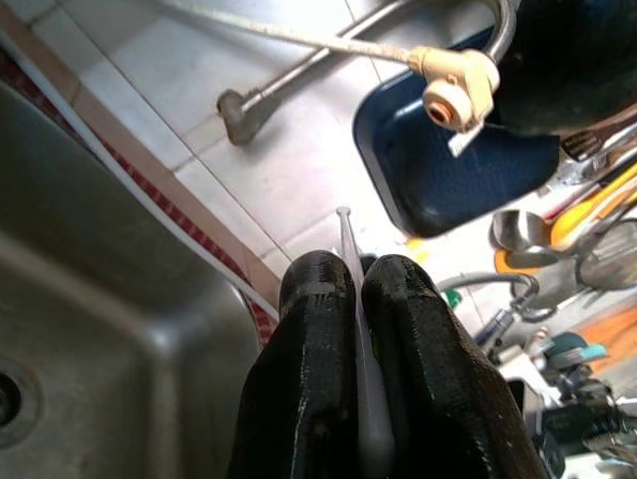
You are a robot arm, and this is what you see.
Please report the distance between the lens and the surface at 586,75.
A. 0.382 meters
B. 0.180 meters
A.
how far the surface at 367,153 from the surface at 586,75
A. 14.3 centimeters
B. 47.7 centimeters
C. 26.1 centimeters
C.
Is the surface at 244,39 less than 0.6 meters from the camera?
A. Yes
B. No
A.
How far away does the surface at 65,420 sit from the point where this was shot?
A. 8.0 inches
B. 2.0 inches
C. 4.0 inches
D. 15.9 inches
D.
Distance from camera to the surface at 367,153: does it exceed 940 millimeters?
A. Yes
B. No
B.
